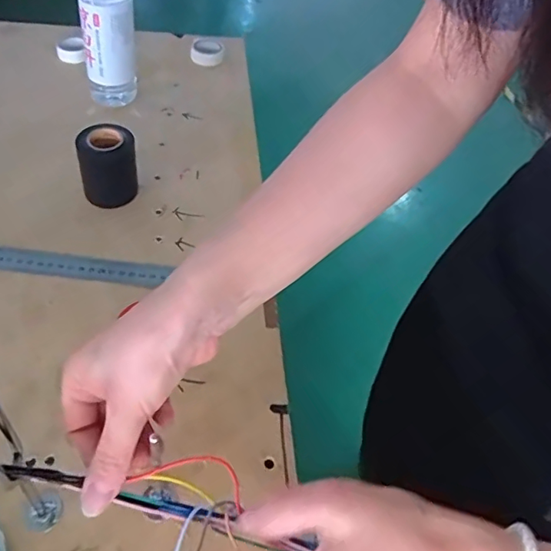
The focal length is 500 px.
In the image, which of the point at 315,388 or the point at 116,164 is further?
the point at 315,388

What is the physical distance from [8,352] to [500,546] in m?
0.378

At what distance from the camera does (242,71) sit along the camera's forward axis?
72.0cm

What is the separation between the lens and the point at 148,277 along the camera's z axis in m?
0.486

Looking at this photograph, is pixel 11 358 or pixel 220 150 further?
pixel 220 150

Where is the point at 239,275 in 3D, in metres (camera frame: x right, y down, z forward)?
(-0.022, -0.001, 0.294)

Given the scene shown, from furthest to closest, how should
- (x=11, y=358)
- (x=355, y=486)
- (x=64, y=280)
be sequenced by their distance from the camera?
(x=64, y=280) > (x=11, y=358) > (x=355, y=486)

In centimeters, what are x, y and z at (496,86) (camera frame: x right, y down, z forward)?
(14.4, -12.5, 32.9)

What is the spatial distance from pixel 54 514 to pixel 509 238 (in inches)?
19.07

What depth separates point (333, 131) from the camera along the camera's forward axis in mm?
327

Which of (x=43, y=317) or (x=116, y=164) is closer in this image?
(x=43, y=317)

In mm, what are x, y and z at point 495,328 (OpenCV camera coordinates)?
(222, 50, 547)

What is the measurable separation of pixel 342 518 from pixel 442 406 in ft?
1.013

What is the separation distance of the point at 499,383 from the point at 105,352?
409mm

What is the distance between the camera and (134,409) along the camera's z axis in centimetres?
27.9

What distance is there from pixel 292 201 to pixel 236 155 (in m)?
0.327

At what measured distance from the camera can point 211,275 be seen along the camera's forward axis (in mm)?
280

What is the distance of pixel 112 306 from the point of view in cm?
45.9

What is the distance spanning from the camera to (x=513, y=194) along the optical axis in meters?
0.551

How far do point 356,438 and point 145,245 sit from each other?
0.962 ft

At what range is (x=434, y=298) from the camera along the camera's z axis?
57.1 centimetres

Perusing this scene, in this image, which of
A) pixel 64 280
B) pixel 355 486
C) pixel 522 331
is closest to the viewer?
pixel 355 486

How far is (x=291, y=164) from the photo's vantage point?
1.068 ft
